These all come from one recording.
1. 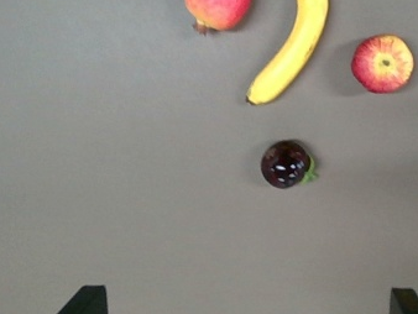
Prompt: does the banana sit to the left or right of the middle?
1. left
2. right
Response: 2

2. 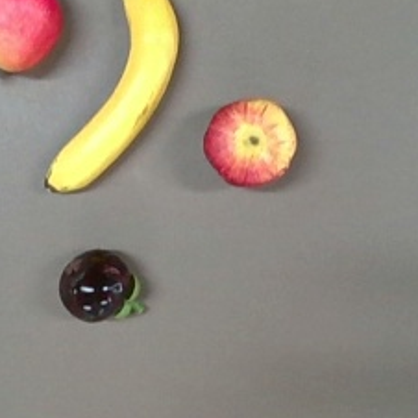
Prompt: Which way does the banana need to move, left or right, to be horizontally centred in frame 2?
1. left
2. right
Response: 2

